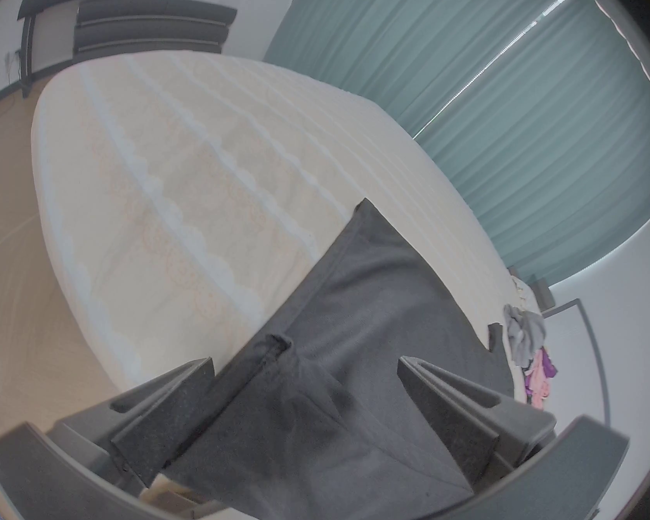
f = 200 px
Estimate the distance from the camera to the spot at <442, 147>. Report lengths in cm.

129.5 cm

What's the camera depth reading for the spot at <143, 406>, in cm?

3.8 cm

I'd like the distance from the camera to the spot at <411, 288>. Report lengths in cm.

23.0 cm

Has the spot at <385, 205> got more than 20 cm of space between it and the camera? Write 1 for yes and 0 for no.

1

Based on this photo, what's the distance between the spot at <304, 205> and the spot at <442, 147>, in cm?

163.0 cm

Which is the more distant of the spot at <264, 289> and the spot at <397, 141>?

The spot at <397, 141>

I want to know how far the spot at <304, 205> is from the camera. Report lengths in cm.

19.8 cm

